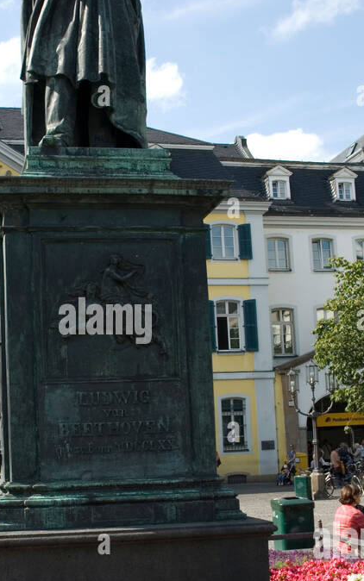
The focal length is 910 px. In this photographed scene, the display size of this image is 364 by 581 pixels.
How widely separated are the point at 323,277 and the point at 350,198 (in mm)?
4289

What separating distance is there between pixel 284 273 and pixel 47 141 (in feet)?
104

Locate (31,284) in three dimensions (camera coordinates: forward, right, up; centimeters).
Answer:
(601, -100, 4)

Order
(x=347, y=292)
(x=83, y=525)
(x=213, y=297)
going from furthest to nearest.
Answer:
(x=213, y=297) → (x=347, y=292) → (x=83, y=525)

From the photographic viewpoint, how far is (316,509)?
69.8 feet

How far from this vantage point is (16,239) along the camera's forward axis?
6079 millimetres

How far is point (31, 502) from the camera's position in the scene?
563cm

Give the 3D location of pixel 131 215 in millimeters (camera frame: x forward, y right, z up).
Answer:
(6337, -352, 514)

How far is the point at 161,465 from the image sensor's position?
601 centimetres

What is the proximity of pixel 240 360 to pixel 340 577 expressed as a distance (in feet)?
90.3

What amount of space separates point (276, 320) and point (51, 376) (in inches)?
1251

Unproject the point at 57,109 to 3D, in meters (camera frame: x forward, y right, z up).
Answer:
(6.82, -0.93, 1.34)

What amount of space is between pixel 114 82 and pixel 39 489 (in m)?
3.08

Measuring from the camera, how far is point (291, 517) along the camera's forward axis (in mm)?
11431

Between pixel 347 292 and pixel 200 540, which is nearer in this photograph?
pixel 200 540

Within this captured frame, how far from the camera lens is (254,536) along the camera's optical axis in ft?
19.0

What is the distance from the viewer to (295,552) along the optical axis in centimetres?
1002

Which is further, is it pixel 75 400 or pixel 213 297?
pixel 213 297

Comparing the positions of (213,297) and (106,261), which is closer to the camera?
(106,261)

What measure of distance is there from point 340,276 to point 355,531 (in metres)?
21.7

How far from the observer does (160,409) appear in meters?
6.08

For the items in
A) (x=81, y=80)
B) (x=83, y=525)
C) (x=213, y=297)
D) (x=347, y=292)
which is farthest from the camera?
(x=213, y=297)

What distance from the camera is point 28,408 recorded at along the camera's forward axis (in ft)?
19.2
